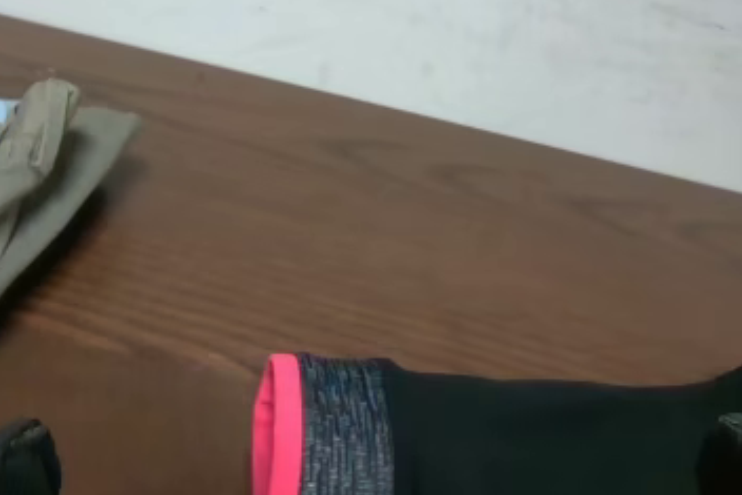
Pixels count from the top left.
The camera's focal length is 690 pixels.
Find the gripper displacement, left-right and up-down in the camera view, that aligns it with the black fabric near column 549, row 491.
A: left by 7 centimetres and up by 15 centimetres B: right by 7 centimetres and up by 15 centimetres C: right by 7 centimetres and down by 15 centimetres D: left by 7 centimetres and down by 15 centimetres
-> C
Still short of the black fabric near column 549, row 491 after the jaws advance 28 centimetres straight ahead?
A: Yes B: No
-> B
